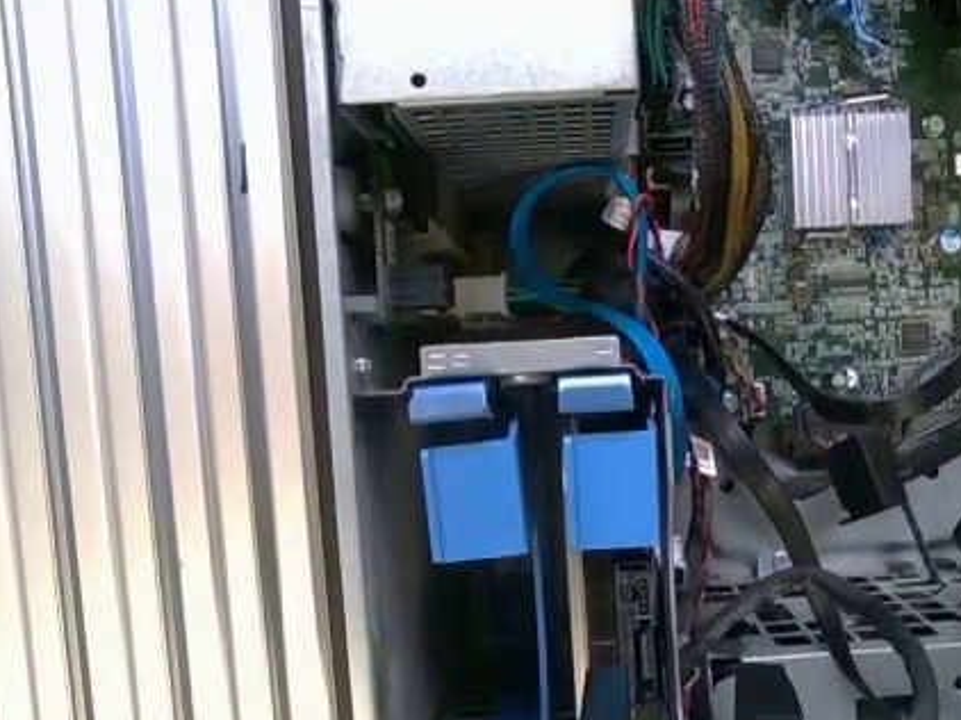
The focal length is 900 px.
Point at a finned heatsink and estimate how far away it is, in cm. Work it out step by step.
Pixel: (850, 169)
Edges: (849, 101), (852, 226)
Size in pixels = √((852 − 849)² + (226 − 101)²) = 125 px
Actual size ≈ 4.5 cm
Distance from the camera = focal length × actual size / size in pixels = 900 × 4.5 / 125 = 32.4 cm
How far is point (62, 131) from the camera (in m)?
0.34
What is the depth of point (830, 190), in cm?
32.6
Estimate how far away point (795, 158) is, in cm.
32.3
